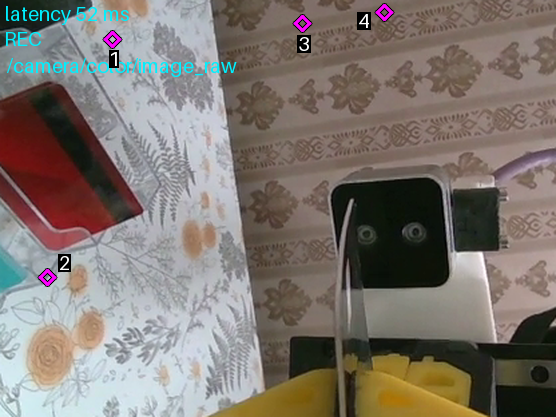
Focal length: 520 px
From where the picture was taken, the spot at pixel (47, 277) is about 36.3 cm away.
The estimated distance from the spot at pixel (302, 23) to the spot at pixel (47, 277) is 50.0 cm.
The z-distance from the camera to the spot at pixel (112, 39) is 46.7 cm.
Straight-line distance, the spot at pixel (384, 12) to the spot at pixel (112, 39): 37.2 cm.
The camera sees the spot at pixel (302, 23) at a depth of 71.6 cm.
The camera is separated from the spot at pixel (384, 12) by 67.9 cm.
